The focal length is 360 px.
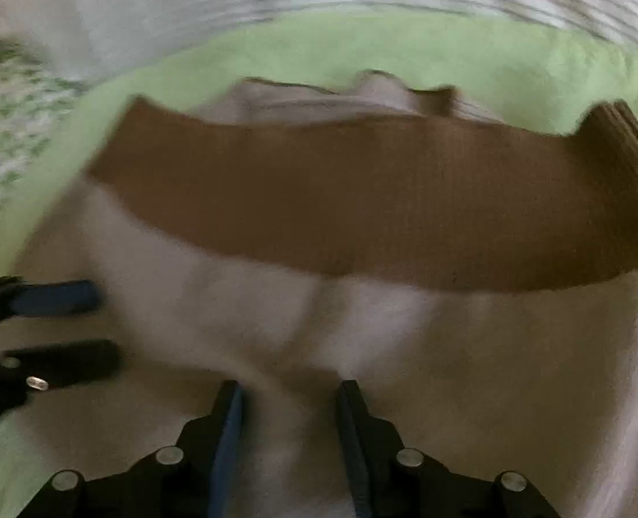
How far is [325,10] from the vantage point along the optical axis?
21.1 cm

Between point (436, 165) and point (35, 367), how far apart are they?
0.607ft

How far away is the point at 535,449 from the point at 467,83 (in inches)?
7.21

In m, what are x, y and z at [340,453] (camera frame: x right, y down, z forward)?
(0.009, 0.067, 0.109)

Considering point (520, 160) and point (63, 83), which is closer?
point (520, 160)

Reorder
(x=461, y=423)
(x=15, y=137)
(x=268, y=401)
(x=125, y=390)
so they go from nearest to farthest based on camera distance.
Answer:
1. (x=461, y=423)
2. (x=268, y=401)
3. (x=125, y=390)
4. (x=15, y=137)

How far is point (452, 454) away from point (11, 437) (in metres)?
0.275

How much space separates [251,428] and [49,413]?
0.476 ft

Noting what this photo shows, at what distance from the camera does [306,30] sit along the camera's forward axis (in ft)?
0.732

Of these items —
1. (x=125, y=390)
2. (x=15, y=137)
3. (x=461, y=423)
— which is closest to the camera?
(x=461, y=423)

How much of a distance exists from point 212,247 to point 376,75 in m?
0.138

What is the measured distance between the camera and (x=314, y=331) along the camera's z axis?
13.3 centimetres

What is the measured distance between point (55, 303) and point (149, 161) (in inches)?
4.55

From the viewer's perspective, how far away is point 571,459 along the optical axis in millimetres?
82

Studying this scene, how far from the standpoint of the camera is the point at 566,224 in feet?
0.397

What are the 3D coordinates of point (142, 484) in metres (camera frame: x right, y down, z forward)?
(-0.039, 0.049, 0.059)

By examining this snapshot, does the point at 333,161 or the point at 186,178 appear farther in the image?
the point at 186,178

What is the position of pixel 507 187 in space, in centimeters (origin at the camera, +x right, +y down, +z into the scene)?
(8.1, -3.2, 13.5)

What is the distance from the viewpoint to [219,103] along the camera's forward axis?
0.238 m

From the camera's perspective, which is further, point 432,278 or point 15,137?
point 15,137

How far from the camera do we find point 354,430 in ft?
0.293

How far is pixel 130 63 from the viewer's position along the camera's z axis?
12.67 inches

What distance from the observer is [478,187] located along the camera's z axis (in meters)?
0.138
